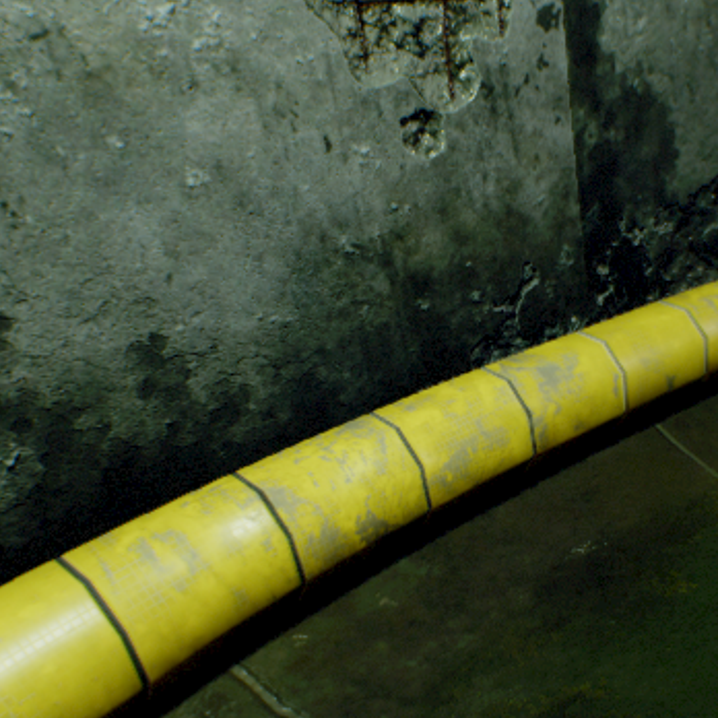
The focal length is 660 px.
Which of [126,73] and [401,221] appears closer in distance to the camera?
[126,73]

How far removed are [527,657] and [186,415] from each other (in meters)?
1.27

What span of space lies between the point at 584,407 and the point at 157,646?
160 centimetres

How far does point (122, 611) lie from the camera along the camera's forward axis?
158 centimetres

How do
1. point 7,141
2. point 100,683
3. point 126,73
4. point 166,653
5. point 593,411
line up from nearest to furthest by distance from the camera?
point 100,683 → point 166,653 → point 7,141 → point 126,73 → point 593,411

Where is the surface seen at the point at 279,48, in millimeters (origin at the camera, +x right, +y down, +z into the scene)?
(-207, -895, 2175)

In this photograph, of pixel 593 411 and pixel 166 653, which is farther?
pixel 593 411

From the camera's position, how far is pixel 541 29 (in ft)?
8.55

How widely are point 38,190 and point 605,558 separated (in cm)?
199

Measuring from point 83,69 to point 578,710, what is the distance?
2.11 m

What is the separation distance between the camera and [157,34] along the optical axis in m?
2.00

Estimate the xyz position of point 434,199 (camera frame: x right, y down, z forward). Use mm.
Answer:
(295, -568, 2513)

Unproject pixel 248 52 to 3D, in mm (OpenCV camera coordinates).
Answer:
(-289, -857, 2128)

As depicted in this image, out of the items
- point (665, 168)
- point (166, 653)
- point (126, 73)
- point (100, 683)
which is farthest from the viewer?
point (665, 168)

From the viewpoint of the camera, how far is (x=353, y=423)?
2156 mm

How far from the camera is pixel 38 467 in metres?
1.86

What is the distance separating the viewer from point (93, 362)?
194cm

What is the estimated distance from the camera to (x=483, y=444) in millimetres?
2157

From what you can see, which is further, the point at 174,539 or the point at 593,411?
the point at 593,411

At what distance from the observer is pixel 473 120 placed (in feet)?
8.32

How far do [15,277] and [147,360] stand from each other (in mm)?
370

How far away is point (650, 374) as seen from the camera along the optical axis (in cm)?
248

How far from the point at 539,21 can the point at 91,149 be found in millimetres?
1677
